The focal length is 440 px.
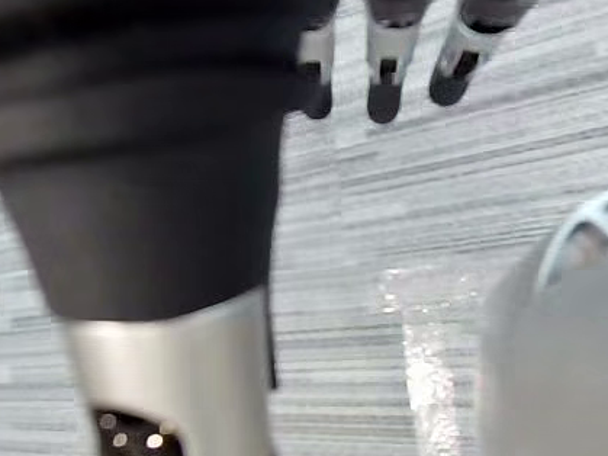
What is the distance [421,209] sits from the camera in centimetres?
56.5

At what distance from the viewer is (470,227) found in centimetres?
53.6

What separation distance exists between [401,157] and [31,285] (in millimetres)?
765

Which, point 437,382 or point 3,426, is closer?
point 437,382

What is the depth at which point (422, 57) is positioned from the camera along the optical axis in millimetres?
586

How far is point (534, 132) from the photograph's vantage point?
515mm

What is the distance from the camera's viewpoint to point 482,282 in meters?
0.52

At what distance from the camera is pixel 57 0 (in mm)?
38

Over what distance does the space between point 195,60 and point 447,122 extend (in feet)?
1.86

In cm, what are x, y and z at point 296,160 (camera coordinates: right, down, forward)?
(-1.0, -10.2, 65.5)

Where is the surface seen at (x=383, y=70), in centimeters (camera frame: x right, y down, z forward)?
(3.3, -6.6, 17.9)

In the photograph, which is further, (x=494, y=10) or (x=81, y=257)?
(x=494, y=10)

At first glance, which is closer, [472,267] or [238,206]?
[238,206]

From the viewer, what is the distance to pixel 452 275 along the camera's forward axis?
54.0 centimetres

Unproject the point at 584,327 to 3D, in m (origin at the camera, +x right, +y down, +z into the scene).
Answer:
(0.108, 0.038, 0.166)

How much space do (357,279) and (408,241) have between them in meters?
0.09

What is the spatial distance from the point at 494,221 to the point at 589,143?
0.449 ft

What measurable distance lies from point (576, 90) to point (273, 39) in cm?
57.5

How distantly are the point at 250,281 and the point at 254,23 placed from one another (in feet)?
0.10

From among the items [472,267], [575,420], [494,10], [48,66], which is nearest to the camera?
[48,66]

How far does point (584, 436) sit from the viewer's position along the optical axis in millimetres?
162

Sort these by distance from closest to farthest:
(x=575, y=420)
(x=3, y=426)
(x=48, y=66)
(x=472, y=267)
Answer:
(x=48, y=66) → (x=575, y=420) → (x=472, y=267) → (x=3, y=426)

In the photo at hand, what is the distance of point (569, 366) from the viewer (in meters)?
0.17
